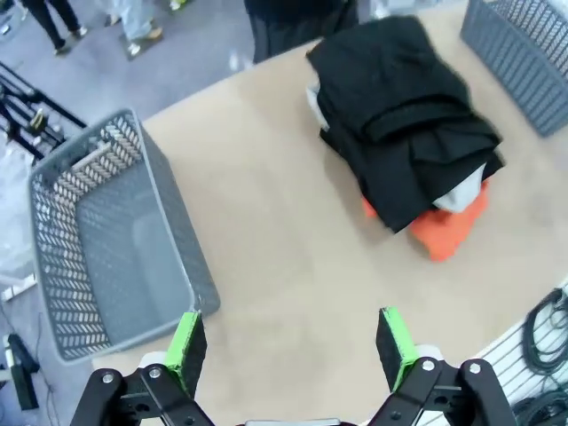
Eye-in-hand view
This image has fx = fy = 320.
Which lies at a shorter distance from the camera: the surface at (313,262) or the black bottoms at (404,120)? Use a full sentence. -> In the depth comparison of the surface at (313,262) and the black bottoms at (404,120), the closer one is the black bottoms at (404,120).
